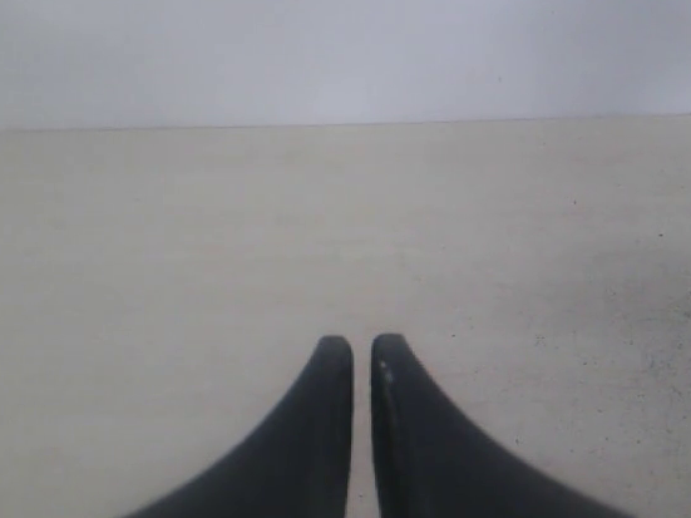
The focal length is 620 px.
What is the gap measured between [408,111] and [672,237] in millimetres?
302

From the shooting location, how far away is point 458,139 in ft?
2.026

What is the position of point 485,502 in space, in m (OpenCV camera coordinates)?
(0.015, 0.025, 0.065)

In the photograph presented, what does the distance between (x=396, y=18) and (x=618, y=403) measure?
0.419 metres

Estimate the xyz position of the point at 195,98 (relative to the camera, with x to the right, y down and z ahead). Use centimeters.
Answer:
(-16.1, -17.3, 66.4)

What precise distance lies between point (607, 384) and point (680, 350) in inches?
2.23

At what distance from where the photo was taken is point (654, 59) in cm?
59.7

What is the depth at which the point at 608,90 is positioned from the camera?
62.1 cm

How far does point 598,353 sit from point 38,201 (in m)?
0.478

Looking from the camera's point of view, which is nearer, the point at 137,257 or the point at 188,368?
the point at 188,368

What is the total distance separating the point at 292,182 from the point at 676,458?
377mm

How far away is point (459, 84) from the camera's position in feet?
2.075

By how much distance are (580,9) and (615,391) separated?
0.393 metres

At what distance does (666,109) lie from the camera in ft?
2.061

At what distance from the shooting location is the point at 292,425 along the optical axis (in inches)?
3.42

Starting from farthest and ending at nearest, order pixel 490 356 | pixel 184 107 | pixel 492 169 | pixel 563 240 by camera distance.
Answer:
pixel 184 107
pixel 492 169
pixel 563 240
pixel 490 356

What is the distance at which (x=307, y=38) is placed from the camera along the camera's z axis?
0.616 m

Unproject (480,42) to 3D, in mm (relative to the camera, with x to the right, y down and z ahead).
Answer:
(134, -215, 603)

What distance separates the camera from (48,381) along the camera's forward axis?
0.377 m

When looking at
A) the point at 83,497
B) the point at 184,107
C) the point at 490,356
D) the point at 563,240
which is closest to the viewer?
the point at 83,497

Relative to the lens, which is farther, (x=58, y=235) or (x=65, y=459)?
(x=58, y=235)

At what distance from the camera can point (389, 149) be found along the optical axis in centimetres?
61.4

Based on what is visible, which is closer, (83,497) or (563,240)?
(83,497)
